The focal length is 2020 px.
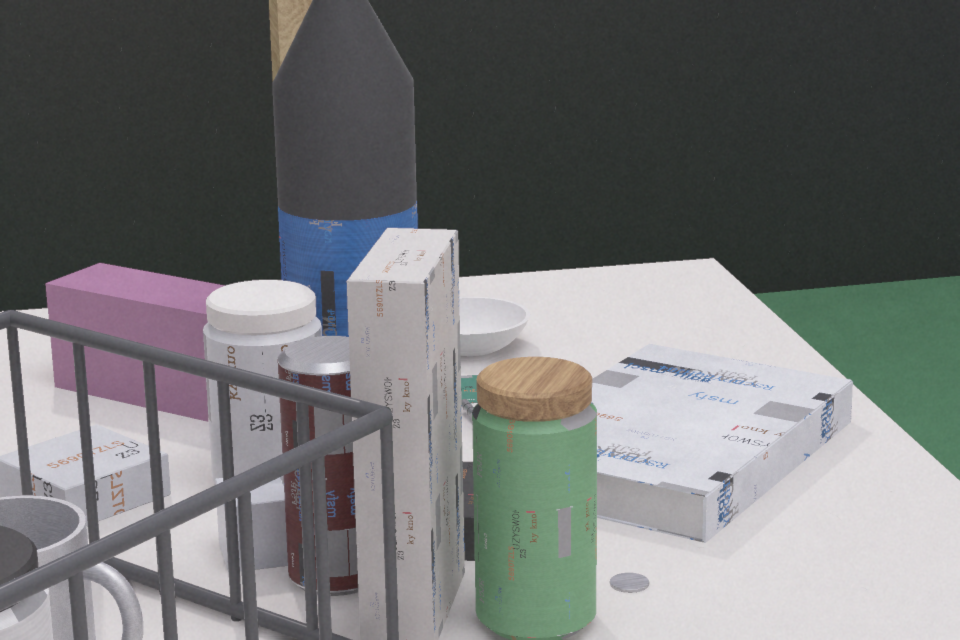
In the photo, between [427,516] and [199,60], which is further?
[199,60]

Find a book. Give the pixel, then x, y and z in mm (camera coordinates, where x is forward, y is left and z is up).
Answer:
[704, 436], at (1229, -137, -71)

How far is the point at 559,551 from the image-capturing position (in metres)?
1.020

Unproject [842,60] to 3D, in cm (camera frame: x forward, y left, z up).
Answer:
(396.4, -71.3, 51.0)

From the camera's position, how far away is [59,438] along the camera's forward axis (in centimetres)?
124.7

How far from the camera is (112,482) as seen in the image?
3.921ft

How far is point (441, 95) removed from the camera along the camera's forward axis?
149.62 inches

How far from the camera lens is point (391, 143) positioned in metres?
1.237

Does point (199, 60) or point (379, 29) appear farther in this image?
point (199, 60)

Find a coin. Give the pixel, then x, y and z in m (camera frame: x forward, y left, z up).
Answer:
(629, 582), at (1.101, -0.082, -0.143)

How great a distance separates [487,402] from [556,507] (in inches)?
2.49

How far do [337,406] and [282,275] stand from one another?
0.318m

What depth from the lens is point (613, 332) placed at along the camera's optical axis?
1510mm

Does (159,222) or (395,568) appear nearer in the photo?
(395,568)

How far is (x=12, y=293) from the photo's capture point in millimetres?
3729

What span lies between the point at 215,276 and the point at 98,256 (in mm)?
221

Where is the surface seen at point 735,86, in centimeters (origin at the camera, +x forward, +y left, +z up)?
(393.0, -49.8, 45.5)

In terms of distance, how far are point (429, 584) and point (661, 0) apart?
9.651 feet

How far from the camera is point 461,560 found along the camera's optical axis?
3.629 ft
